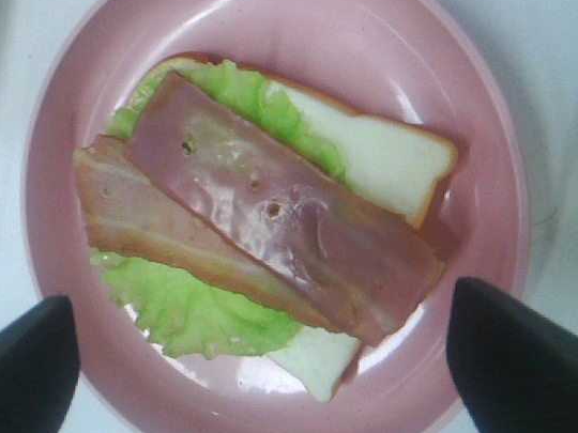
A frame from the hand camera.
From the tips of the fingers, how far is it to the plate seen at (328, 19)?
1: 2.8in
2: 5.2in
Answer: 2
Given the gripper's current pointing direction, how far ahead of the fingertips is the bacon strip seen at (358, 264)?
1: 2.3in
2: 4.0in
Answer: 1
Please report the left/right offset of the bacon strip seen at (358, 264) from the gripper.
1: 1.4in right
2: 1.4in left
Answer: 1
